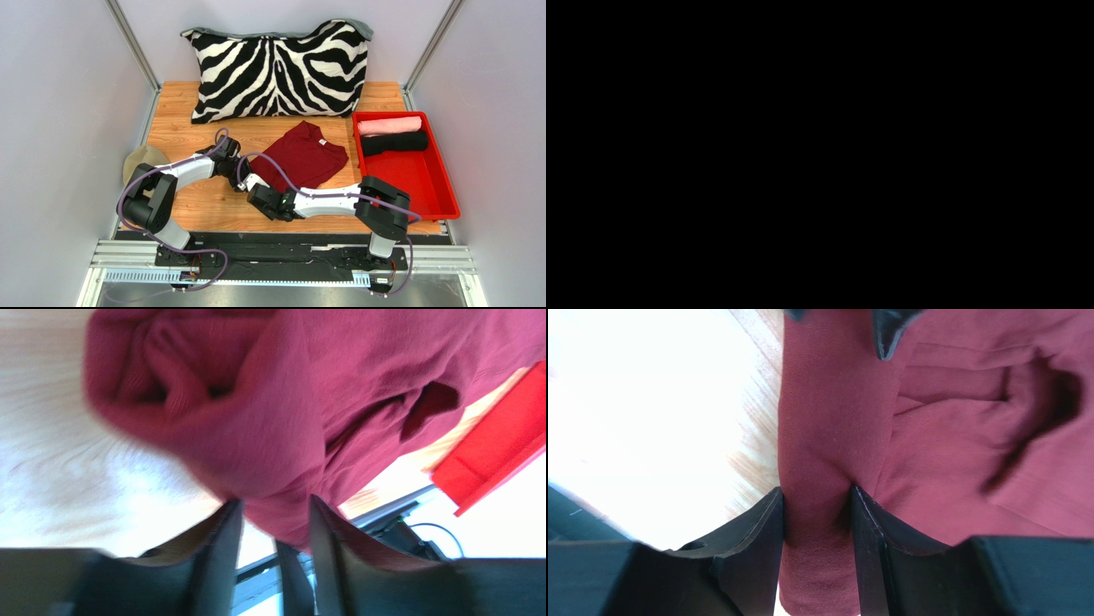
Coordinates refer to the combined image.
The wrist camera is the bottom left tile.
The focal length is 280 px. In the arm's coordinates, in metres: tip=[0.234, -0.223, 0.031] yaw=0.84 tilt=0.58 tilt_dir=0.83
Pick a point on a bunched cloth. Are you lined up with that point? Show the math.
Bunched cloth: at (257, 437)
Spot straight below the gripper: (273, 498)
Gap right in the picture ≈ -0.009 m
Gap up in the picture ≈ 0.052 m
Picture right, in the arm's axes = (cos(yaw), sin(yaw)) = (cos(0.84), sin(0.84)) = (0.667, 0.745)
Picture up, in the arm's axes = (-sin(yaw), cos(yaw)) = (-0.745, 0.667)
Move = gap right * picture right + gap up * picture up = -0.009 * (0.667, 0.745) + 0.052 * (-0.745, 0.667) = (-0.045, 0.028) m
New position = tip + move = (0.234, -0.223) + (-0.045, 0.028) = (0.189, -0.195) m
Distance to move = sqrt((-0.045)^2 + 0.028^2) = 0.053 m
Lined up (within 0.02 m)? 0.053 >= 0.02, so no
